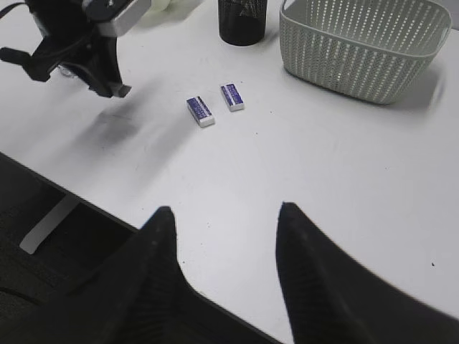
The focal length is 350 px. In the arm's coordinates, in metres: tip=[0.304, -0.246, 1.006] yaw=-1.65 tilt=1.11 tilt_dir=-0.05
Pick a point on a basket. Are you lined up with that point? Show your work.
Basket: at (363, 49)
Where the gripper would land, going straight down: below the picture
Error right in the picture ≈ 0.161 m
Error up in the picture ≈ 0.305 m
Picture right, in the arm's axes = (cos(yaw), sin(yaw)) = (cos(-1.65), sin(-1.65)) = (-0.079, -0.997)
Picture up, in the arm's axes = (-sin(yaw), cos(yaw)) = (0.997, -0.079)
Move = error right × picture right + error up × picture up = 0.161 × (-0.079, -0.997) + 0.305 × (0.997, -0.079) = (0.291, -0.185) m
Goal = tip + move = (0.304, -0.246) + (0.291, -0.185) = (0.595, -0.431) m
Length of the move = √(0.291² + (-0.185)²) = 0.345 m
Lined up (within 0.02 m)? 0.345 ≥ 0.02, so no
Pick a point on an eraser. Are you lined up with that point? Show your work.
Eraser: at (199, 110)
Where the gripper would land, going straight down: below the picture
Error right in the picture ≈ -0.041 m
Error up in the picture ≈ 0.284 m
Picture right, in the arm's axes = (cos(yaw), sin(yaw)) = (cos(-1.65), sin(-1.65)) = (-0.079, -0.997)
Picture up, in the arm's axes = (-sin(yaw), cos(yaw)) = (0.997, -0.079)
Move = error right × picture right + error up × picture up = -0.041 × (-0.079, -0.997) + 0.284 × (0.997, -0.079) = (0.286, 0.018) m
Goal = tip + move = (0.304, -0.246) + (0.286, 0.018) = (0.590, -0.228) m
Length of the move = √(0.286² + 0.018²) = 0.287 m
Lined up (within 0.02 m)? 0.287 ≥ 0.02, so no
